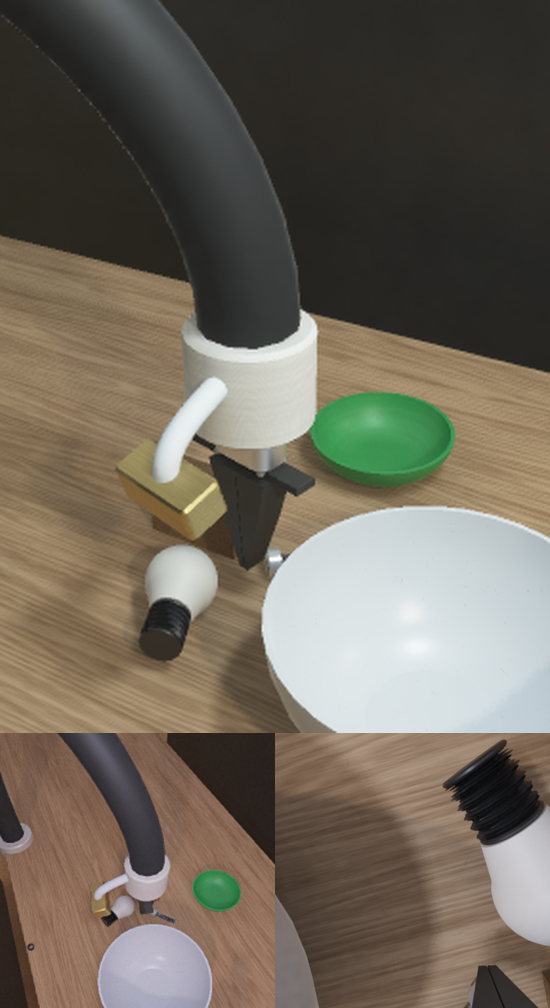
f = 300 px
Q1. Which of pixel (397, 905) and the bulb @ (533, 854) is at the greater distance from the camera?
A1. pixel (397, 905)

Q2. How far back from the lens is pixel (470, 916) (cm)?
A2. 14

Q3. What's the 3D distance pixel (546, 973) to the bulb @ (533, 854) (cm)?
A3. 8

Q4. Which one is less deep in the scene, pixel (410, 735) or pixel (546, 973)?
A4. pixel (410, 735)

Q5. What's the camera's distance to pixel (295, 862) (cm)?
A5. 13

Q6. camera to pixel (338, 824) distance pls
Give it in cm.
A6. 13

